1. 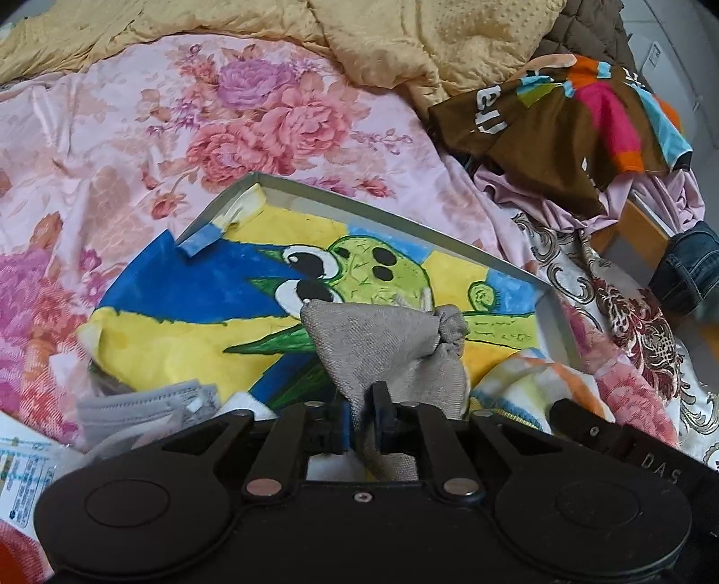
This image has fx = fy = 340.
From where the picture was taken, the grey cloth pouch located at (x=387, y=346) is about 6.2 inches away.
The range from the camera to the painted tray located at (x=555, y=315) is 12.8 inches.
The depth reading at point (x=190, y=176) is 12.6 inches.
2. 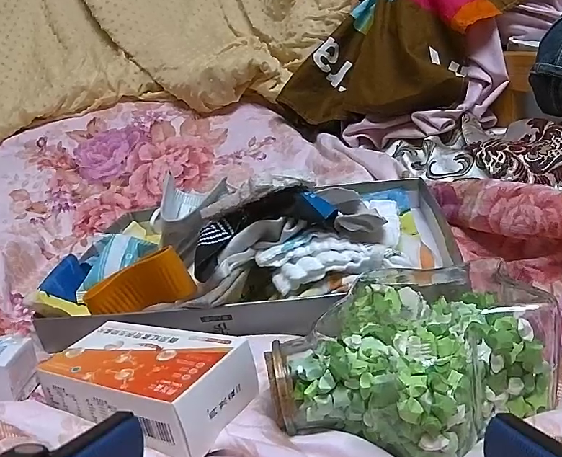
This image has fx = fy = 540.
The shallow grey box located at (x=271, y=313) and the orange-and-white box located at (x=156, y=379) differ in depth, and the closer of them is the orange-and-white box.
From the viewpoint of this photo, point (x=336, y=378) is 11.0 inches away.
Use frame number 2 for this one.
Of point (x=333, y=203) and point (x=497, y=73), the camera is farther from point (x=497, y=73).
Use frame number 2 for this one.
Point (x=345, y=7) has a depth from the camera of 35.5 inches.
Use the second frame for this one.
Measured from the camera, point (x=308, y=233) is 16.2 inches away.
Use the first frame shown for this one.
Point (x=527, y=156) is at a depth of 16.6 inches.
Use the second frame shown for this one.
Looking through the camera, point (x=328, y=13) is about 35.8 inches away.
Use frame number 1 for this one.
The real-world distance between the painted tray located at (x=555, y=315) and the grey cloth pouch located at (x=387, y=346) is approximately 10.3 inches.
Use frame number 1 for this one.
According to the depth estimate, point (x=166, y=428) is 3.9 inches from the camera.
